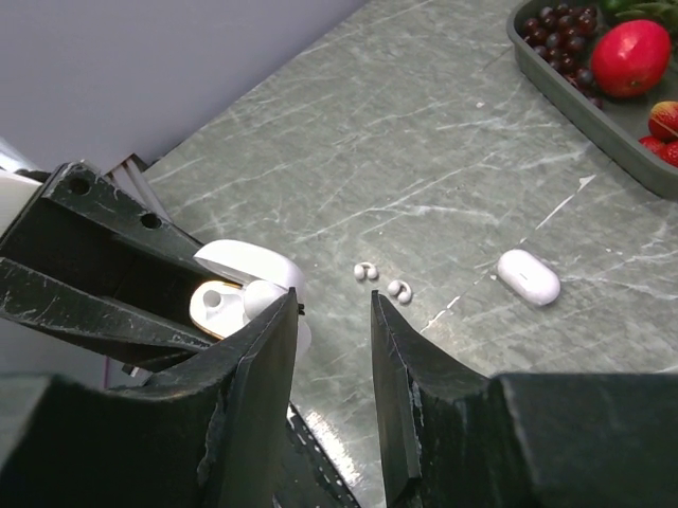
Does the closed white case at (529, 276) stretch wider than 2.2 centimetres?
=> yes
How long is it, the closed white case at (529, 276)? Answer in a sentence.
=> Measured along its longest side, the closed white case at (529, 276) is about 6.8 centimetres.
